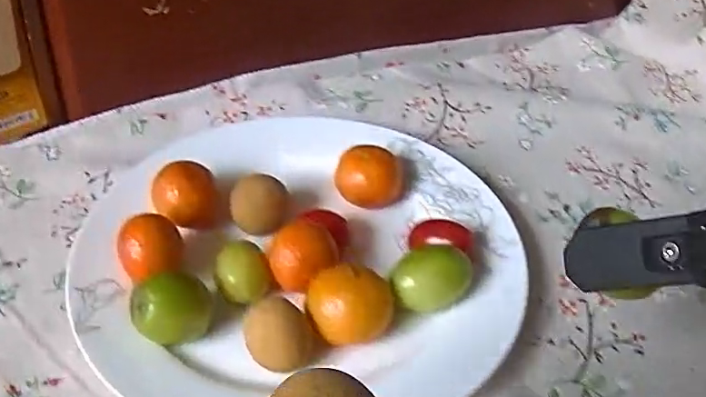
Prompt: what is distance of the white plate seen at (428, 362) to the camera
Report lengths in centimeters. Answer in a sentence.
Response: The estimated depth of the white plate seen at (428, 362) from the camera is 26.8 centimeters.

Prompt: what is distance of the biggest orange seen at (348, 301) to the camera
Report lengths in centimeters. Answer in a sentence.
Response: The estimated depth of the biggest orange seen at (348, 301) from the camera is 26.4 centimeters.

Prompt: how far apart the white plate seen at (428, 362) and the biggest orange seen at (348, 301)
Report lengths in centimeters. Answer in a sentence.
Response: Measured in 3D, the distance from the white plate seen at (428, 362) to the biggest orange seen at (348, 301) is 4.1 centimeters.

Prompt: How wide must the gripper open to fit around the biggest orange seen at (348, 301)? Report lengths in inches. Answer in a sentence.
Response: In reality, the biggest orange seen at (348, 301) is 1.4 inches wide.

